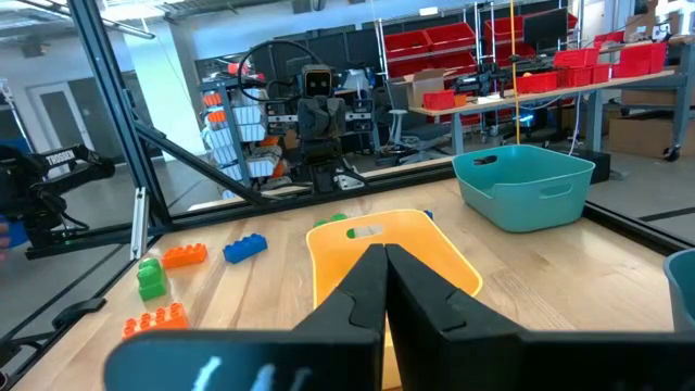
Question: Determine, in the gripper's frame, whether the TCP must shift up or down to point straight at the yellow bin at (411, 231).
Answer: For pointing at the yellow bin at (411, 231), the required vertical shift in the end effector's frame is down.

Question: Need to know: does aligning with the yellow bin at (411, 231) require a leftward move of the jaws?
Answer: No

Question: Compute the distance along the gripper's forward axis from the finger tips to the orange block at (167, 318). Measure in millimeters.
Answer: The orange block at (167, 318): 220 millimeters.

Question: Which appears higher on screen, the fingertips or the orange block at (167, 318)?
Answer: The fingertips are higher in the camera image.

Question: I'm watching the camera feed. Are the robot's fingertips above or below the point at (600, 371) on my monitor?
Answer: The robot's fingertips appear above the point at (600, 371) in the photo.

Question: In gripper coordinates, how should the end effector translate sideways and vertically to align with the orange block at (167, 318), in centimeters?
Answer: The gripper should go 21.4 centimeters left and 20.8 centimeters down.

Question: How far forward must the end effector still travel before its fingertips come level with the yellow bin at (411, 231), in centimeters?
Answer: 27.5 centimeters along the approach axis.

